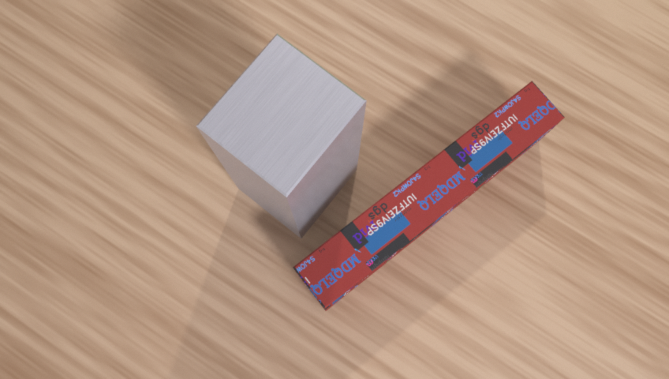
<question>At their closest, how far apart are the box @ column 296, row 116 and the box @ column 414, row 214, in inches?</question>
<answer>0.6</answer>
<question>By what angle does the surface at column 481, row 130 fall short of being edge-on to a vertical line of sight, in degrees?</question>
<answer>90</answer>
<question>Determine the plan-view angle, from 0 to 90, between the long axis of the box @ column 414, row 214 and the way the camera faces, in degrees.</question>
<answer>52</answer>
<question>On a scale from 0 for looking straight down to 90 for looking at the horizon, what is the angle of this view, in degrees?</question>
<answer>12</answer>
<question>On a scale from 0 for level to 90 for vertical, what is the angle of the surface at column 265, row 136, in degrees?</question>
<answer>0</answer>
